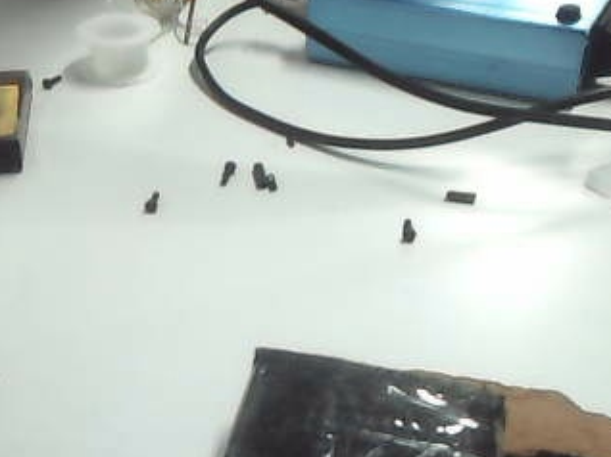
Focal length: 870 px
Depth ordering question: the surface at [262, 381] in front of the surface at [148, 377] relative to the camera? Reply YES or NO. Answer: YES
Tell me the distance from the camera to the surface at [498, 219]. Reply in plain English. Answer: It's about 13.4 inches away.
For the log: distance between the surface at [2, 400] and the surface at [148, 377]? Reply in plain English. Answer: Around 1.7 inches.
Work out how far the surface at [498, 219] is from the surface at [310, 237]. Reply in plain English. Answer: About 2.9 inches apart.
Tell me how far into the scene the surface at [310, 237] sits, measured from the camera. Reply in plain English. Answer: 13.0 inches or so.
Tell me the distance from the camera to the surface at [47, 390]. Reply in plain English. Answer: 10.3 inches from the camera.
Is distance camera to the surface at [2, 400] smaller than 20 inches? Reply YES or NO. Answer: YES
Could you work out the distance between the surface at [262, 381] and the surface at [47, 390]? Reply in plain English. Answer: Around 3.2 inches.
